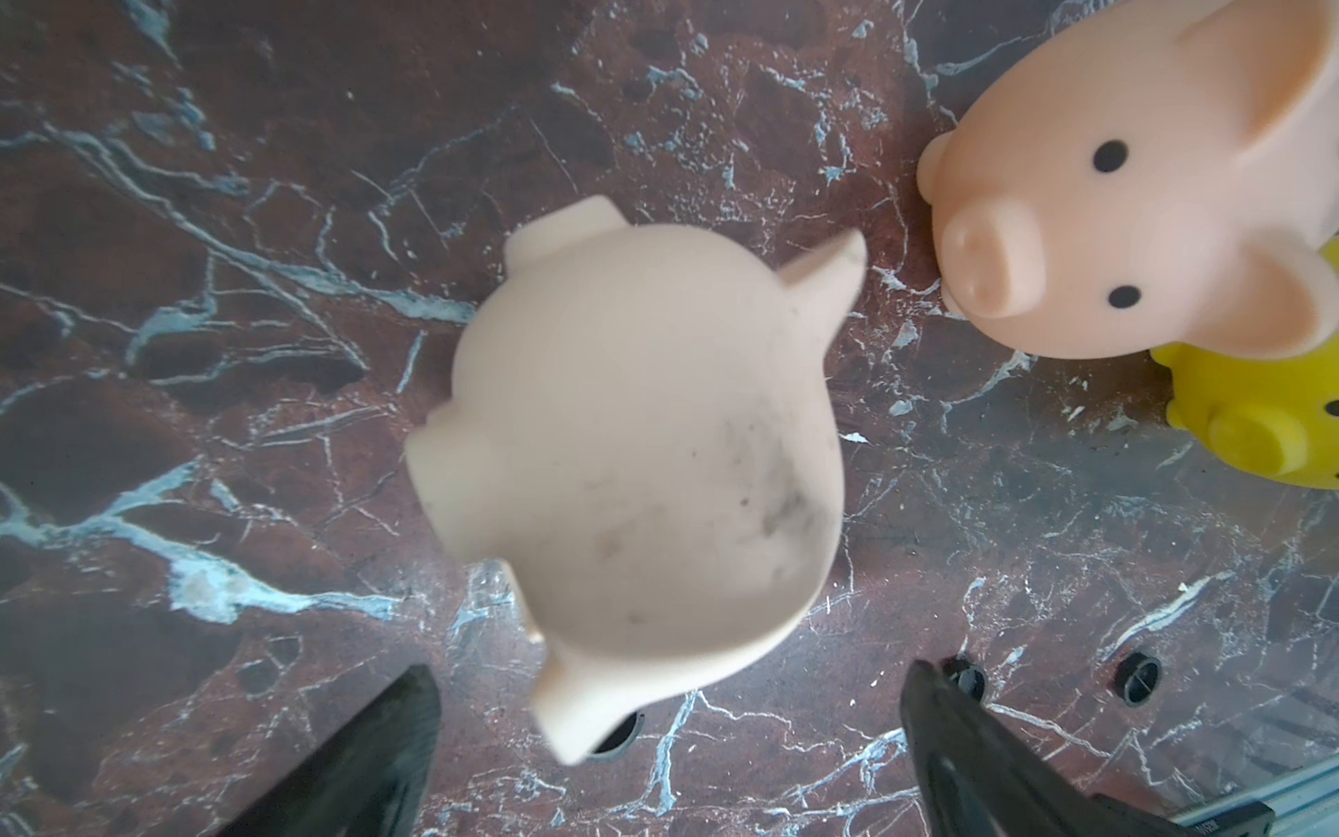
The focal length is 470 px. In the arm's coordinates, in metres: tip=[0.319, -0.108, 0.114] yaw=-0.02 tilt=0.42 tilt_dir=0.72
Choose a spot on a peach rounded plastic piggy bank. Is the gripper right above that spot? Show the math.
Peach rounded plastic piggy bank: pixel (1132, 181)
Spot straight below the gripper: (589, 506)
Offset right in the picture: about 0.132 m
Offset up in the picture: about 0.102 m
Picture right, in the arm's axes = (cos(yaw), sin(yaw)) = (cos(-0.02), sin(-0.02)) = (1.000, -0.020)
Picture up, in the arm's axes = (-sin(yaw), cos(yaw)) = (0.020, 1.000)
Move = offset right * picture right + offset up * picture up = 0.132 * (1.000, -0.020) + 0.102 * (0.020, 1.000) = (0.134, 0.099) m
Goal = tip + move = (0.319, -0.108) + (0.134, 0.099) = (0.453, -0.009) m
Distance to move = sqrt(0.134^2 + 0.099^2) = 0.167 m
Lined up (within 0.02 m)? 0.167 >= 0.02, so no
